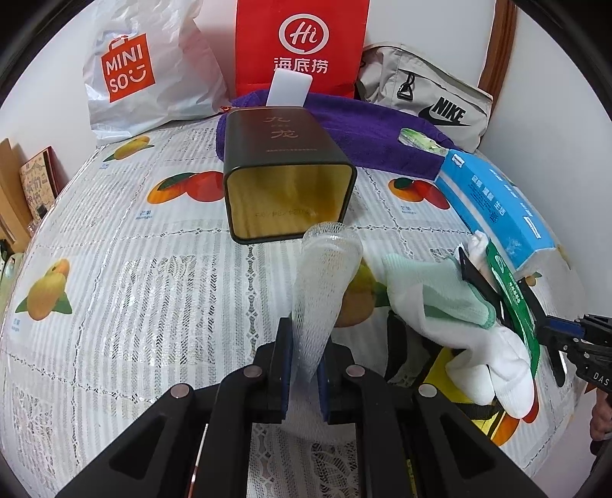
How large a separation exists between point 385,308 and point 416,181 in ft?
0.62

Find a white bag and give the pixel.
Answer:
(145, 69)

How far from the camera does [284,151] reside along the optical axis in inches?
4.96

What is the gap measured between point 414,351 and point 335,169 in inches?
4.71

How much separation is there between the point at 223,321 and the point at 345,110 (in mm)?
411

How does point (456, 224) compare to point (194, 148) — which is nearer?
point (456, 224)

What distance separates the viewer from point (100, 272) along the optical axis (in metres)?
0.13

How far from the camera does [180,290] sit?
0.443 feet

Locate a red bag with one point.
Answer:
(302, 42)

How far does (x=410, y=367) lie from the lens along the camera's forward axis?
11.8cm

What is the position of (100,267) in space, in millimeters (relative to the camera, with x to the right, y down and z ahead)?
(-159, 1, 134)

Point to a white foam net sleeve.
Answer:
[325, 284]

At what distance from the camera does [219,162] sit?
226mm

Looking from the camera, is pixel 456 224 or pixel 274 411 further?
pixel 456 224

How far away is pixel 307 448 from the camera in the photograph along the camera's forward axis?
0.293ft

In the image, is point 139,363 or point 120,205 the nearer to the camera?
point 139,363

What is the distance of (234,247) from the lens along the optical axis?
0.526 feet

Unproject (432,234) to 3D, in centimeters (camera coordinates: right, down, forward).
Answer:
(12.3, -3.0, 19.6)

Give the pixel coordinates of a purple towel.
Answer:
[363, 130]

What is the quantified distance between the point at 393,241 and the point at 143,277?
19.2 cm

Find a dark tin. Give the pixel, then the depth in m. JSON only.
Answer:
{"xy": [287, 192], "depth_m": 0.136}

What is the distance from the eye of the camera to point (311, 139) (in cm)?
14.1
